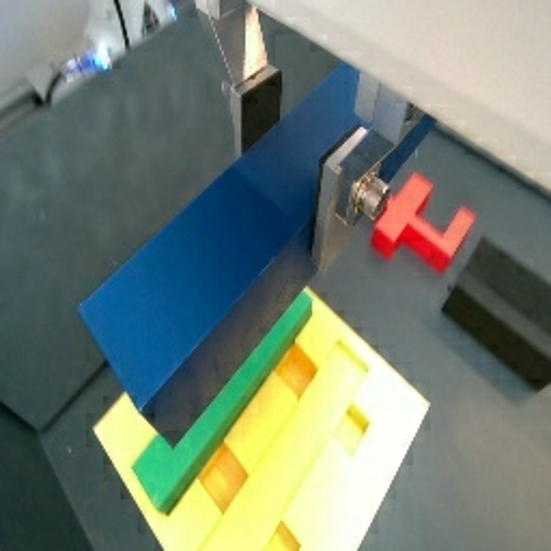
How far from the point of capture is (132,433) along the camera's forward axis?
320 millimetres

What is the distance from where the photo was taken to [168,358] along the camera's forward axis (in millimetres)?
113

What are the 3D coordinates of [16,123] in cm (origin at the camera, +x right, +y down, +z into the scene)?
(-50.1, -22.9, 66.1)

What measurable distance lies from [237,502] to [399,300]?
0.269 m

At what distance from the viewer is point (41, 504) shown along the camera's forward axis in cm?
31.4

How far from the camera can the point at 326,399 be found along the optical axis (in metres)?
0.332

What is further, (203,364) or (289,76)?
(289,76)

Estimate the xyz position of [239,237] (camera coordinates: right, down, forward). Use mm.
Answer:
(-11, -12, 134)

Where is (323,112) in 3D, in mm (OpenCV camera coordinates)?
(27, -60, 164)

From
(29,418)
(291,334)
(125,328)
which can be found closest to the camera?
(125,328)

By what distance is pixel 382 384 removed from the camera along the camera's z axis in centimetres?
33.2

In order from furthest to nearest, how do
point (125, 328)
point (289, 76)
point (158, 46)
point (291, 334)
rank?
point (289, 76), point (158, 46), point (291, 334), point (125, 328)

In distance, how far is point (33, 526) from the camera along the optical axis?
0.290 metres

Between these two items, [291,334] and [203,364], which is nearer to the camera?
[203,364]

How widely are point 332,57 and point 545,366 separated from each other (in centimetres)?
45.3

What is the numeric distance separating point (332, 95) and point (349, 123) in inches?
0.71

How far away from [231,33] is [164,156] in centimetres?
32.3

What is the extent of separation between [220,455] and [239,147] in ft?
0.826

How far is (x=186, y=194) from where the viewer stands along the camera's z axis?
1.462 feet

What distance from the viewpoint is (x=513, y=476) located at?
34.1 cm

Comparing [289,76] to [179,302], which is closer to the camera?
[179,302]

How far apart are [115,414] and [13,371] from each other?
4.94 inches

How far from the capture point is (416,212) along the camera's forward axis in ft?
1.509
